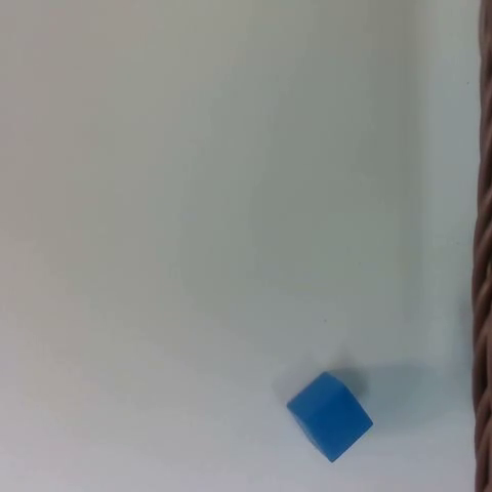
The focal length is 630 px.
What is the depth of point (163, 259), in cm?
31.4
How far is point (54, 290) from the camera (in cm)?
29.6
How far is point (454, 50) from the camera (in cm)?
37.1
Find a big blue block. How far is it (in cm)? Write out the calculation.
Location: (329, 414)
Endpoints: (306, 388), (353, 442)
Size in the image = sqrt((353 - 306)^2 + (442 - 388)^2) = 72 px
True size: about 3.8 cm
Distance = focal length * true size / size in the image = 630 * 3.8 / 72 = 33.2 cm
